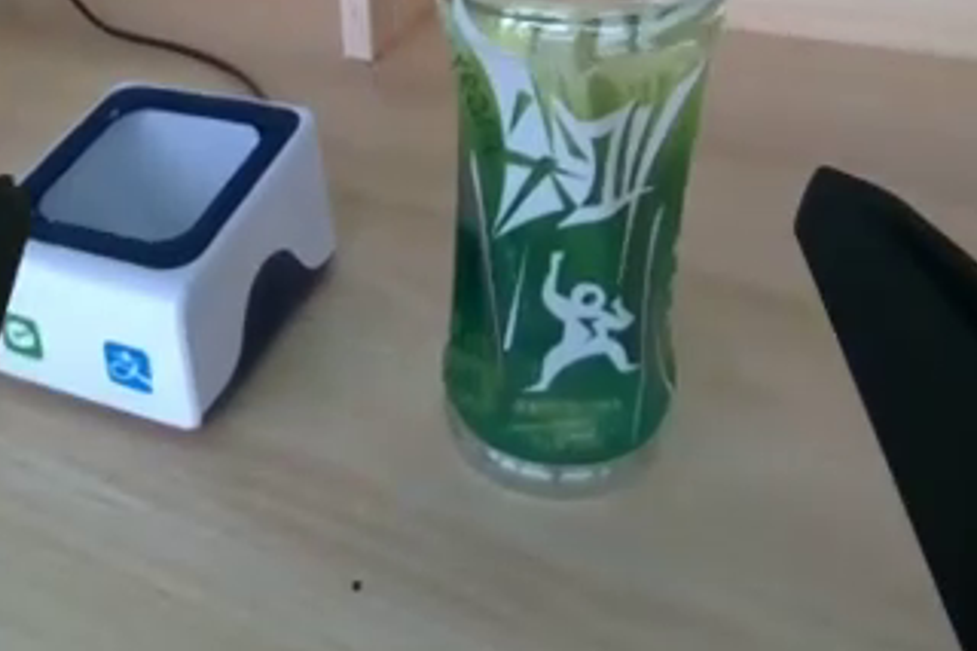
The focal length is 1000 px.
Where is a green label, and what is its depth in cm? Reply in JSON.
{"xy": [575, 84], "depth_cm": 22.1}
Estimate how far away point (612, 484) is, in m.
0.275
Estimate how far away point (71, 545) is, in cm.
28.1
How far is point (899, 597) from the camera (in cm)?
24.2
